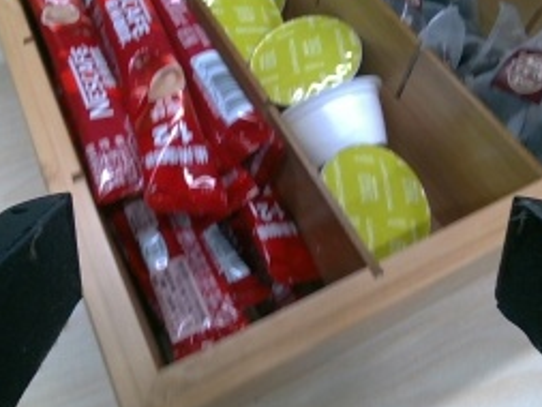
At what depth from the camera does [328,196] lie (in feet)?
0.503

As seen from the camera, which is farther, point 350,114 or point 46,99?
point 350,114

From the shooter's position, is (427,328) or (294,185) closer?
(294,185)

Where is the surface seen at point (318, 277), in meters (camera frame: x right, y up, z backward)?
(0.017, -0.027, -0.175)

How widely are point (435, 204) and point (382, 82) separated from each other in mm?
60

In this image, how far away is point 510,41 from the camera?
204 millimetres

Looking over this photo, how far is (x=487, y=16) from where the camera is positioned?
8.92 inches

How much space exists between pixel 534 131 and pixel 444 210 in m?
0.047

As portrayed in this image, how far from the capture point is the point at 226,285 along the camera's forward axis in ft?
0.543

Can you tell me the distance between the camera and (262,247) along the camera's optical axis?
17.0cm

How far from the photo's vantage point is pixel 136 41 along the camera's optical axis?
0.166 metres

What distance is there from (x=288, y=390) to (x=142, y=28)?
15.3 centimetres

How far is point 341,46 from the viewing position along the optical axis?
0.704 ft

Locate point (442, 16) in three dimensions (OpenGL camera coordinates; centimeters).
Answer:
(7.4, 8.1, -20.1)

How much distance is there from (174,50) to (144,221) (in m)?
0.069

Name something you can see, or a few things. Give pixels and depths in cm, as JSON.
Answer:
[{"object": "open wooden tea box", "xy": [435, 245], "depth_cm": 14.0}]

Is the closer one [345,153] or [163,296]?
[163,296]

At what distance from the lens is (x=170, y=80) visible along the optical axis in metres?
0.158
